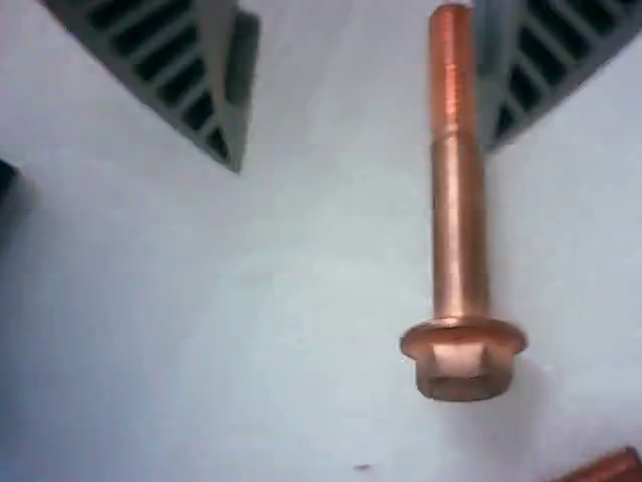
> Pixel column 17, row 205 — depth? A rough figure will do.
The depth is 0.16 m.
